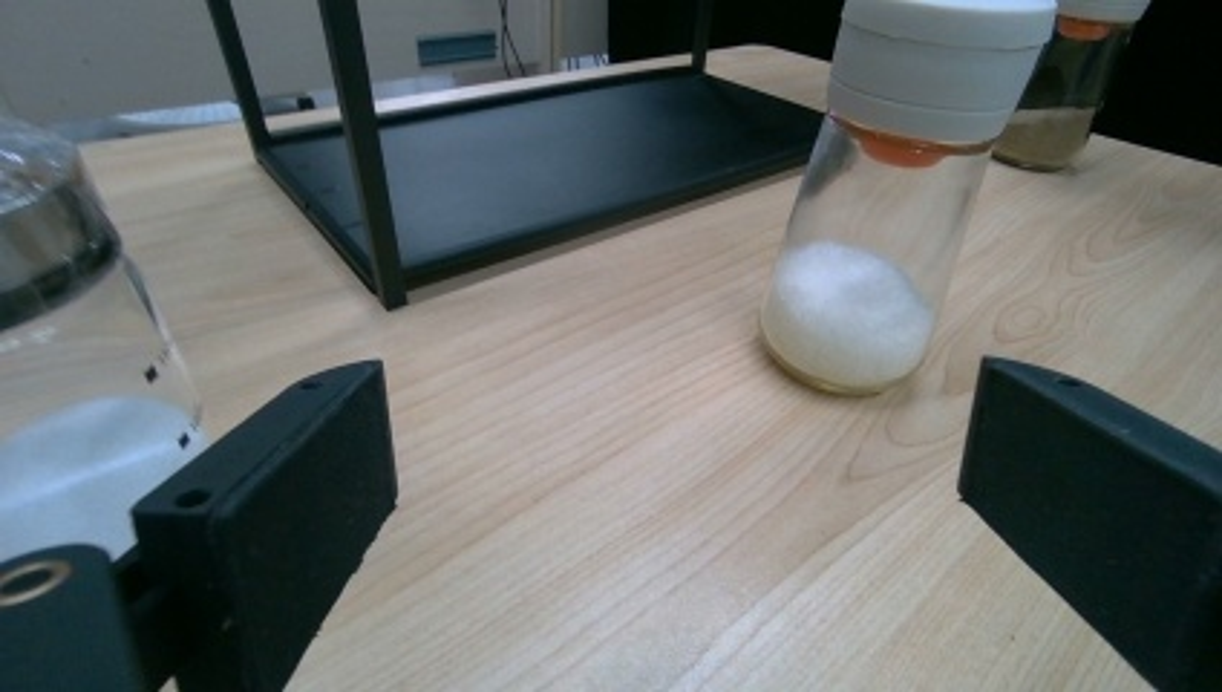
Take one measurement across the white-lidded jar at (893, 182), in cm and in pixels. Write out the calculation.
Actual size ~ 5.2 cm
Opposite edges: (811, 160), (970, 204)
Size in pixels = sqrt((970 - 811)**2 + (204 - 160)**2) = 165 px
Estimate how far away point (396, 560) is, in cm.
17.3
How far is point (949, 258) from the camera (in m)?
0.21
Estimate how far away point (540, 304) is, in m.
0.28
